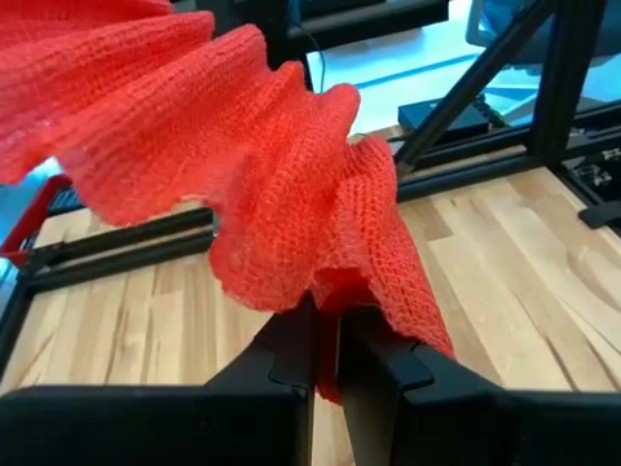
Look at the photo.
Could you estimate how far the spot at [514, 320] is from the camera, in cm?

41.6 cm.

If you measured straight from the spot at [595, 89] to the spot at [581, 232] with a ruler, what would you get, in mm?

1781 mm.

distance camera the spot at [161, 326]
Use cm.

48.6 cm.

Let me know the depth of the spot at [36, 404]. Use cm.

3.3 cm.

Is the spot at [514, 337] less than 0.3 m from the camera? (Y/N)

N.

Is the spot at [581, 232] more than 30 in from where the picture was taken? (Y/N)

N.

